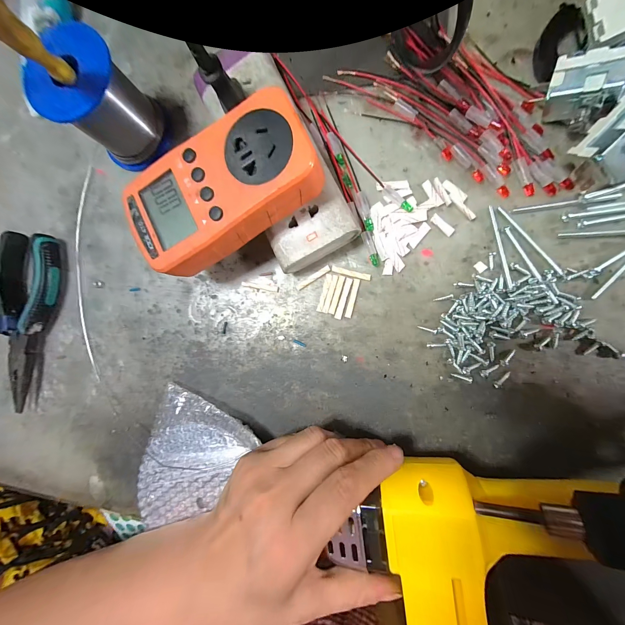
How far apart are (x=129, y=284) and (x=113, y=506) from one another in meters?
0.198

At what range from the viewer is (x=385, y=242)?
196 mm

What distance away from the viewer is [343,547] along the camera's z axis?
0.500 ft

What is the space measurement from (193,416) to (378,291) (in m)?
0.172

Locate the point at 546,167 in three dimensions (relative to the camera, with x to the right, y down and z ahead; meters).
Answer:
(0.160, -0.099, 0.180)

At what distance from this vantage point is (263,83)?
189 millimetres

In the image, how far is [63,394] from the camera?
0.794 ft

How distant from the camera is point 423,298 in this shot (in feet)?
0.644

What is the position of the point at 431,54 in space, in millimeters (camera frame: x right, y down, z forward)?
(87, -189, 193)

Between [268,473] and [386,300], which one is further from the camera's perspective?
[386,300]

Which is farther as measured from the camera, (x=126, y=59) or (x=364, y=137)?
(x=126, y=59)

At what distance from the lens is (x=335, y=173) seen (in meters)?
0.202

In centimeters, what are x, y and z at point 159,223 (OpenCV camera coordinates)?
(-9.9, -5.8, 17.1)

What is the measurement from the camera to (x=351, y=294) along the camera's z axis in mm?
203

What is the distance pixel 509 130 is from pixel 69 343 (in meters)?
0.398

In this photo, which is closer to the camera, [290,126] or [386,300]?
[290,126]

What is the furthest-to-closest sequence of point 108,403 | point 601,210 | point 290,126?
point 108,403, point 601,210, point 290,126

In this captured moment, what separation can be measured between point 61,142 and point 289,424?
337 mm

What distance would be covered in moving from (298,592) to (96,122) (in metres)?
0.338

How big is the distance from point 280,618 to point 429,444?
13.2cm

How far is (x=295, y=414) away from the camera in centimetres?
20.9

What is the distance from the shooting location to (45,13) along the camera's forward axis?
0.753ft

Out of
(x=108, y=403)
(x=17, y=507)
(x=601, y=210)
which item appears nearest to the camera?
(x=601, y=210)
